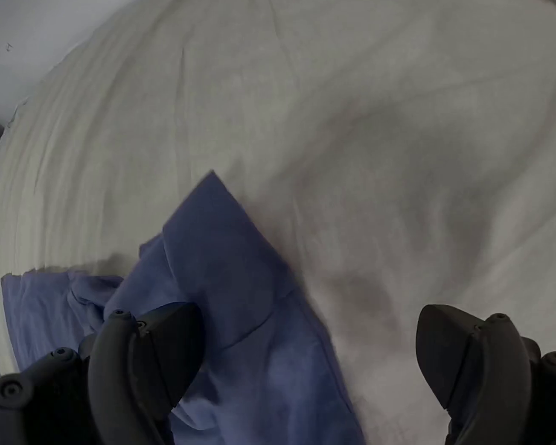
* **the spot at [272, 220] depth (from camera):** 15.7 centimetres
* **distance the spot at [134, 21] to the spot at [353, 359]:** 65.8 centimetres
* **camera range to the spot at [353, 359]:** 12.9 centimetres
